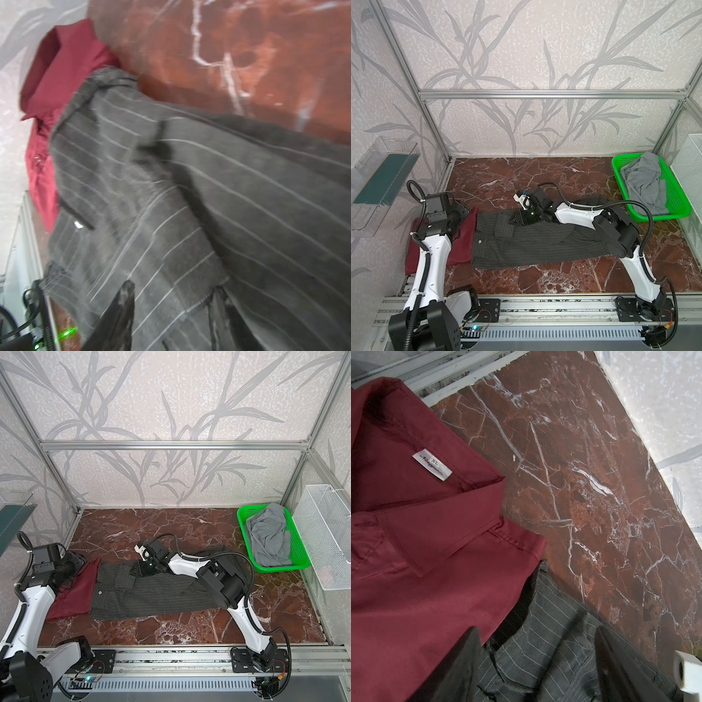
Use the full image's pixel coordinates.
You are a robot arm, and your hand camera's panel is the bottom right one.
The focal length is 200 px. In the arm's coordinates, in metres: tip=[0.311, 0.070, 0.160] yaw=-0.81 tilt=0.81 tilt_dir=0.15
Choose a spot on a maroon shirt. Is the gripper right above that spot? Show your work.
Maroon shirt: pixel (364, 564)
Where the gripper would land: (477, 602)
Gap right in the picture ~ -0.086 m
Gap up in the picture ~ 0.034 m
Picture right, in the arm's axes = (cos(yaw), sin(yaw)) = (cos(-0.81), sin(-0.81)) = (0.689, -0.724)
Picture up, in the arm's axes = (-sin(yaw), cos(yaw)) = (0.724, 0.689)
Move = gap right * picture right + gap up * picture up = -0.086 * (0.689, -0.724) + 0.034 * (0.724, 0.689) = (-0.035, 0.086) m
Target = tip + move = (0.311, 0.070) + (-0.035, 0.086) = (0.276, 0.156) m
Length of the move = sqrt((-0.035)**2 + 0.086**2) = 0.093 m
Lined up (within 0.02 m)? 0.093 >= 0.02, so no
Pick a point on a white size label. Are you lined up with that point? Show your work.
White size label: pixel (431, 464)
Where the gripper would land: (477, 602)
Gap right in the picture ~ -0.045 m
Gap up in the picture ~ 0.122 m
Picture right, in the arm's axes = (cos(yaw), sin(yaw)) = (cos(-0.81), sin(-0.81)) = (0.689, -0.724)
Picture up, in the arm's axes = (-sin(yaw), cos(yaw)) = (0.724, 0.689)
Move = gap right * picture right + gap up * picture up = -0.045 * (0.689, -0.724) + 0.122 * (0.724, 0.689) = (0.057, 0.117) m
Target = tip + move = (0.311, 0.070) + (0.057, 0.117) = (0.368, 0.187) m
Length of the move = sqrt(0.057**2 + 0.117**2) = 0.130 m
Lined up (within 0.02 m)? 0.130 >= 0.02, so no
